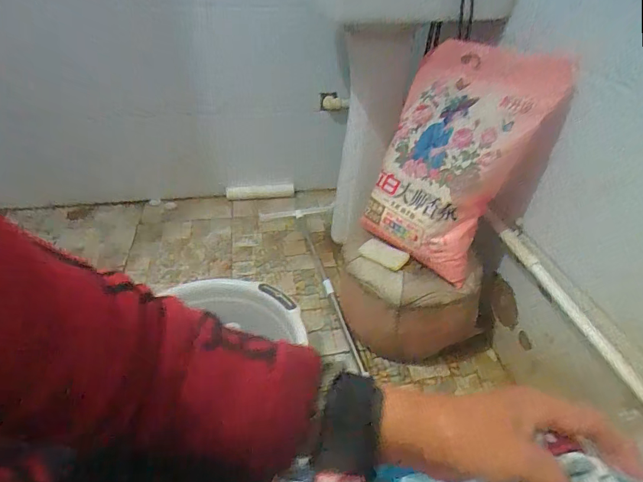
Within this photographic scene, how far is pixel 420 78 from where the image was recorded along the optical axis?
855 millimetres

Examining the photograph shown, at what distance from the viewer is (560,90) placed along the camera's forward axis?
24.71 inches

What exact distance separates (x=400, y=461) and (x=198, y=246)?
3.764 feet

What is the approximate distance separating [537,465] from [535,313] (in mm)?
650

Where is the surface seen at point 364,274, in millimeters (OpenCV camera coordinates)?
(89, 69, 828)

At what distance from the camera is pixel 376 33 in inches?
39.70

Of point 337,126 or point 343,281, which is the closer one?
point 343,281

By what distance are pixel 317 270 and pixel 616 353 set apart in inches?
28.48

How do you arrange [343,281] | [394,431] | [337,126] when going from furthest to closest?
[337,126] → [343,281] → [394,431]

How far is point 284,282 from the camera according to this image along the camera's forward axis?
3.833 ft

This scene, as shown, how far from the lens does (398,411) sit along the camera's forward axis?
0.252 m

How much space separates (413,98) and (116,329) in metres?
0.778

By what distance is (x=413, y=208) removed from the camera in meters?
0.785

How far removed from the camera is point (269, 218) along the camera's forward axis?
55.61 inches

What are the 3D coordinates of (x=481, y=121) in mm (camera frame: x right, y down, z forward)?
(286, -213, 718)

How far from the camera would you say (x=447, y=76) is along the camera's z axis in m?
0.792

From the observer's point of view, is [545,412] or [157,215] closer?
[545,412]

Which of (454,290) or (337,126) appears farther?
(337,126)

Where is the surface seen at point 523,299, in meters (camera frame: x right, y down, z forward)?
(0.415, 0.121, 0.828)

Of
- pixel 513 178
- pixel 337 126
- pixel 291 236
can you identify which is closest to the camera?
pixel 513 178

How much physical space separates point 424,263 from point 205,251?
765 millimetres

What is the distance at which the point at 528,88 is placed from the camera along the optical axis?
67.4 cm

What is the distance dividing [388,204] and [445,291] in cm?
21.0
